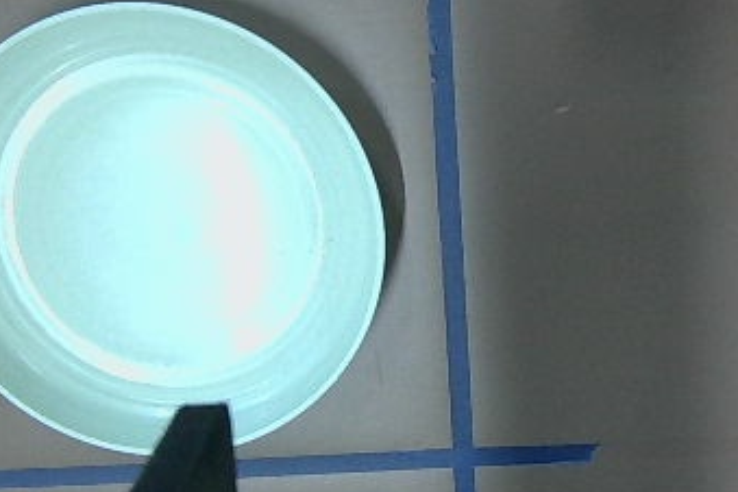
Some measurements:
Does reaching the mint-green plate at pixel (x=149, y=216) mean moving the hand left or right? left
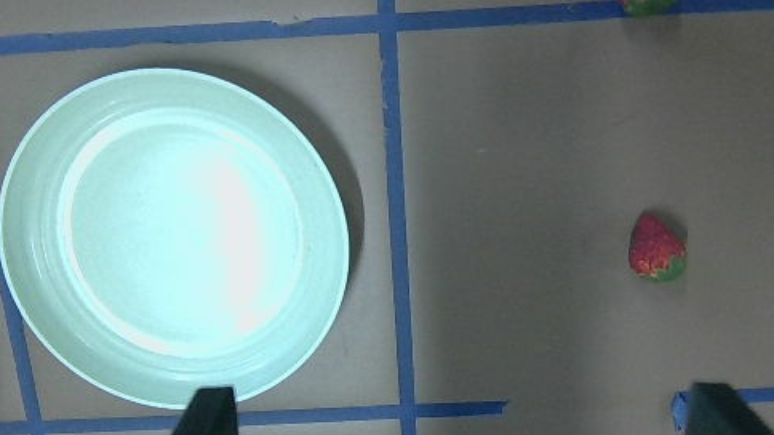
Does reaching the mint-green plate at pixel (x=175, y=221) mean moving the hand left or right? left
